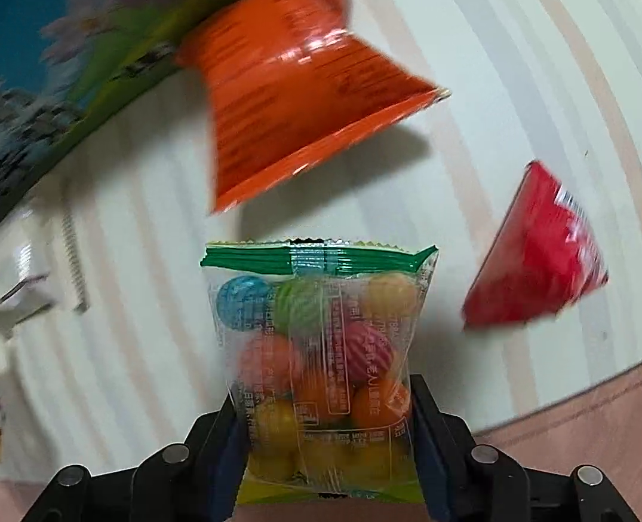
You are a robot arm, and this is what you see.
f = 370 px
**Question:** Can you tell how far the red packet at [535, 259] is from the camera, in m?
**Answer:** around 0.10 m

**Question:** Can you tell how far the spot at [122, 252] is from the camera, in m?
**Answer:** around 0.17 m

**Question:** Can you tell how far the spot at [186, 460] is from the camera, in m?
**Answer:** around 0.07 m

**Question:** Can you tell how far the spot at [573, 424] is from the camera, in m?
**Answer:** around 0.13 m

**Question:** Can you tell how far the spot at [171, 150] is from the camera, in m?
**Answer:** around 0.16 m

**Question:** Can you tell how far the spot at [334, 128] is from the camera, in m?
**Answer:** around 0.12 m

